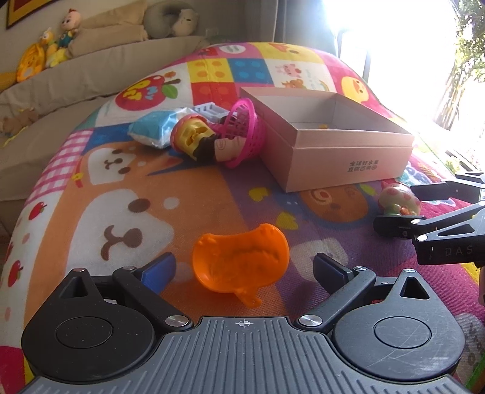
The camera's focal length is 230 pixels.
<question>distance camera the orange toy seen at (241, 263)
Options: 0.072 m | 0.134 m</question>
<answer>0.134 m</answer>
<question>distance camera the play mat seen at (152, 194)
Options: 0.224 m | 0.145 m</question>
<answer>0.224 m</answer>
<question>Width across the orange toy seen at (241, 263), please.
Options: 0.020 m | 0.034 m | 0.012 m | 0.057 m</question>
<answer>0.057 m</answer>
